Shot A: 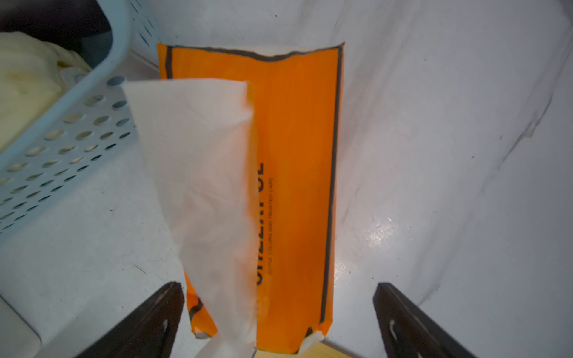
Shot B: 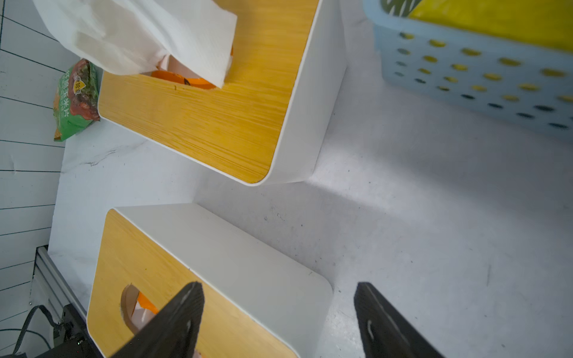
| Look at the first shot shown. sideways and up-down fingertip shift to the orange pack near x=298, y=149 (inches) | 0.3 right / 2.3 up |
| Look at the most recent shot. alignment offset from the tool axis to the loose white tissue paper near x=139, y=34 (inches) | 3.7 left / 4.3 up |
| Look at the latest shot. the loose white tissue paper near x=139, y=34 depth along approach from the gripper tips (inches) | 3.8 |
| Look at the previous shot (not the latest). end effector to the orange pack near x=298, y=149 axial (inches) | 1.0 |
